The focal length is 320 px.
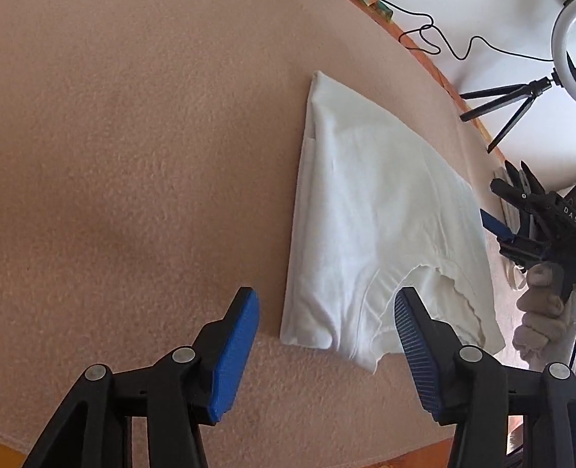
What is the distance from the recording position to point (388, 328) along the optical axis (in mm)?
186

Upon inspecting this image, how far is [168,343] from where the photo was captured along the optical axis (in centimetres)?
12.3

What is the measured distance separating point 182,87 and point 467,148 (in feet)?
1.500

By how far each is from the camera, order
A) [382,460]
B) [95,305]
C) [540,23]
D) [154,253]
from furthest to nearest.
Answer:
[540,23] → [382,460] → [154,253] → [95,305]

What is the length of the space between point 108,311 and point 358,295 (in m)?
0.130

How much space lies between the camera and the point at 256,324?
0.113 meters

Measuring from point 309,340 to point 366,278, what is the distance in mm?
55

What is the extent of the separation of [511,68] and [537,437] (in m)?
0.702

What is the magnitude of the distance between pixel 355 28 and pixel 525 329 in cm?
40.4

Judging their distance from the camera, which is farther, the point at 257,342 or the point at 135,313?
the point at 257,342

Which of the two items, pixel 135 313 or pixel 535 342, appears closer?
pixel 135 313

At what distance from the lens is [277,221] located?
176mm

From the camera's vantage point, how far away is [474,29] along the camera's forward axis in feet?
1.368

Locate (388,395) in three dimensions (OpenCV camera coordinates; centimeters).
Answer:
(6.3, 10.8, 18.1)

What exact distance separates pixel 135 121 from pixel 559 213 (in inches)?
13.65

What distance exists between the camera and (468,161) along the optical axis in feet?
1.373

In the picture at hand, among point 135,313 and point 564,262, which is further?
point 564,262

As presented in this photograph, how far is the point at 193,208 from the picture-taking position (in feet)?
0.489

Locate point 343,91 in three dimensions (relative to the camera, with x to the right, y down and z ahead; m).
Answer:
(0.044, -0.119, 0.240)

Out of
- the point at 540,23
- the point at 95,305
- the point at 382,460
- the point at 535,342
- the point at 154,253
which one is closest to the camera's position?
the point at 95,305

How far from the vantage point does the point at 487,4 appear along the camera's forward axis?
0.358 m

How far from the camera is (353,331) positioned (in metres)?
0.164

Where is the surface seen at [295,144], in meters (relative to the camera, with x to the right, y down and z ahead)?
(0.004, -0.059, 0.201)
